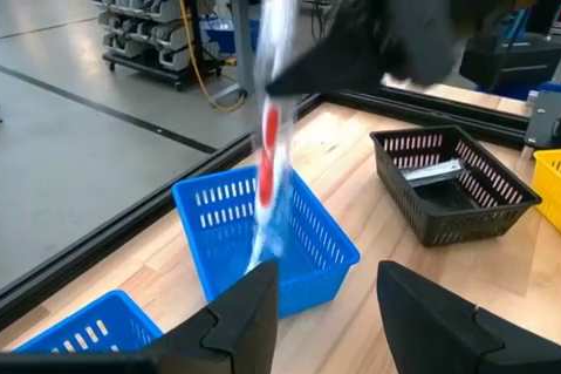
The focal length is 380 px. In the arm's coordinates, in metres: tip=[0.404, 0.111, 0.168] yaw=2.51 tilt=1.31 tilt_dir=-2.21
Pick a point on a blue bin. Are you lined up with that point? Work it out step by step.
Blue bin: pixel (213, 197)
Spot straight below the gripper: below the image
Error right in the image ≈ -0.086 m
Error up in the image ≈ 0.227 m
Image right, in the arm's axes = (cos(yaw), sin(yaw)) = (cos(2.51), sin(2.51)) = (-0.807, 0.590)
Image up, in the arm's axes = (-sin(yaw), cos(yaw)) = (-0.590, -0.807)
Move = error right · image right + error up · image up = -0.086 · (-0.807, 0.590) + 0.227 · (-0.590, -0.807) = (-0.065, -0.234) m
Target = tip + move = (0.404, 0.111) + (-0.065, -0.234) = (0.339, -0.123) m
Distance to move = √((-0.065)² + (-0.234)²) = 0.243 m
Lined up (within 0.02 m)? 0.243 ≥ 0.02, so no
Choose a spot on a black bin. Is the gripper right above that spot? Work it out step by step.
Black bin: pixel (458, 199)
Spot straight below the gripper: below the image
Error right in the image ≈ 0.175 m
Error up in the image ≈ 0.279 m
Image right, in the arm's axes = (cos(yaw), sin(yaw)) = (cos(2.51), sin(2.51)) = (-0.807, 0.590)
Image up, in the arm's axes = (-sin(yaw), cos(yaw)) = (-0.590, -0.807)
Move = error right · image right + error up · image up = 0.175 · (-0.807, 0.590) + 0.279 · (-0.590, -0.807) = (-0.306, -0.122) m
Target = tip + move = (0.404, 0.111) + (-0.306, -0.122) = (0.098, -0.011) m
Distance to move = √((-0.306)² + (-0.122)²) = 0.329 m
Lined up (within 0.02 m)? 0.329 ≥ 0.02, so no
